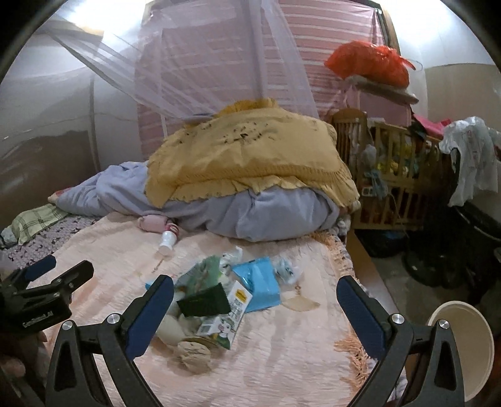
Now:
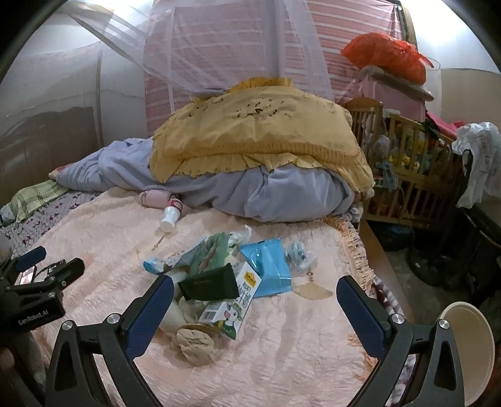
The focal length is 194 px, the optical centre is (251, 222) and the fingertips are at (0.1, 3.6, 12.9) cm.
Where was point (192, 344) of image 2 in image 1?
[191, 354]
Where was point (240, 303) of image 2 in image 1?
[232, 317]
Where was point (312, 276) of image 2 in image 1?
[300, 290]
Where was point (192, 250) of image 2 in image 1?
[188, 272]
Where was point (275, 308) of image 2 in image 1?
[266, 321]
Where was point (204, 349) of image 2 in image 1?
[202, 358]
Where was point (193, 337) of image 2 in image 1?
[191, 348]
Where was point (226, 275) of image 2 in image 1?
[218, 293]
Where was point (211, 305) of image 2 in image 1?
[206, 320]
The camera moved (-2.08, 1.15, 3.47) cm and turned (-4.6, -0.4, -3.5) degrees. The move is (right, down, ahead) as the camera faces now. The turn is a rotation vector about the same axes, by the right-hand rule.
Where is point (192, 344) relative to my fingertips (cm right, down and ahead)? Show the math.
In image 1: (191, 354)
Lens distortion: too large to triangulate
Depth by eye ≈ 20.2 cm
Right of the camera ≈ -7.5 cm
Down from the camera ≈ 15.5 cm
From the fingertips = (right, down, depth) - fingertips = (-7.5, 15.5, 20.2) - (0.1, 3.6, 12.9) = (-7.6, 11.9, 7.3) cm
If I closed now, would that point be between the fingertips? no
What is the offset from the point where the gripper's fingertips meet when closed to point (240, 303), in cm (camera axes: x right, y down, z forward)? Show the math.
In image 1: (232, 317)
Lens distortion: too large to triangulate
Depth by eye ≈ 26.4 cm
Right of the camera ≈ -1.7 cm
Down from the camera ≈ 11.8 cm
From the fingertips = (right, down, depth) - fingertips = (-1.7, 11.8, 26.4) - (0.1, 3.6, 12.9) = (-1.8, 8.2, 13.5) cm
If I closed now, would that point be between the fingertips? no
